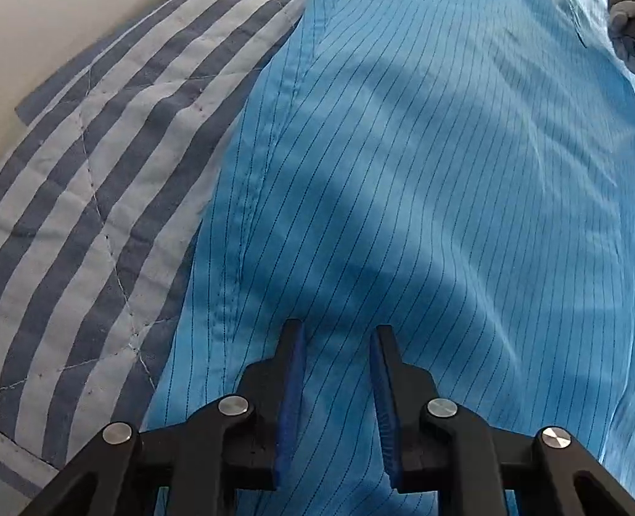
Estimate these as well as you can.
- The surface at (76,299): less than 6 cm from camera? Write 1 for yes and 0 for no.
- 0
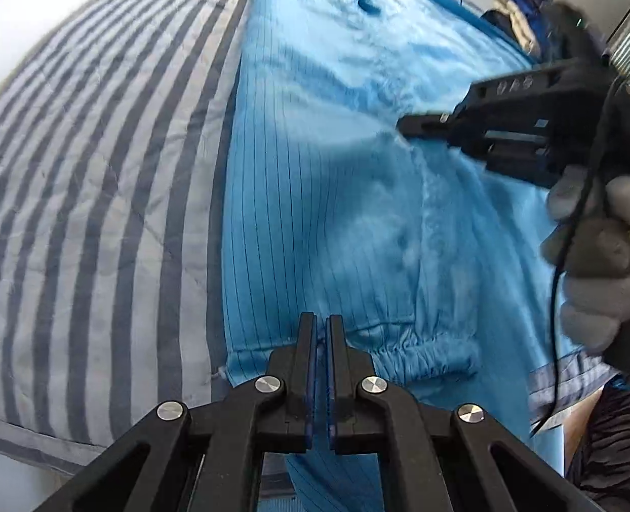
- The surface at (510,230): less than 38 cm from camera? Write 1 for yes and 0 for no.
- 1
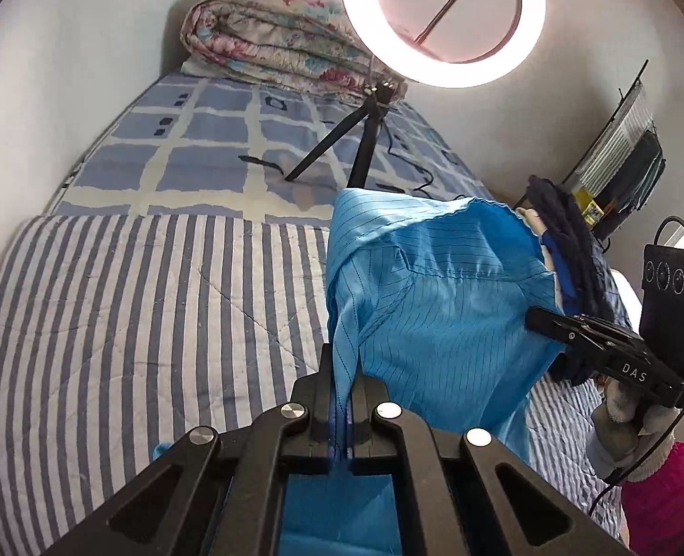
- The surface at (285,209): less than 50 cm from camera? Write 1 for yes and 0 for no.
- 1
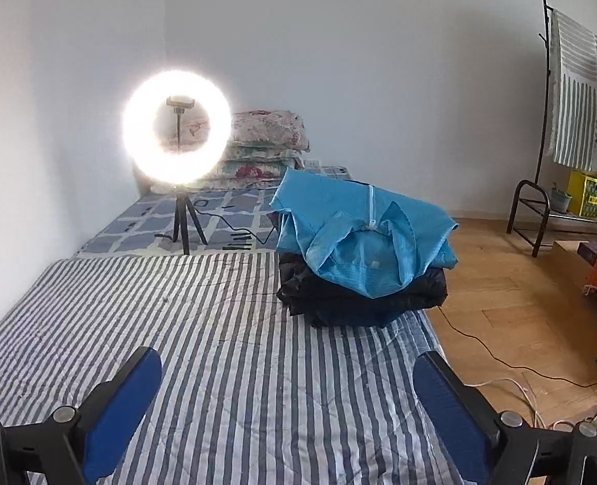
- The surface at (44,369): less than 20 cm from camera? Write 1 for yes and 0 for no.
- 0
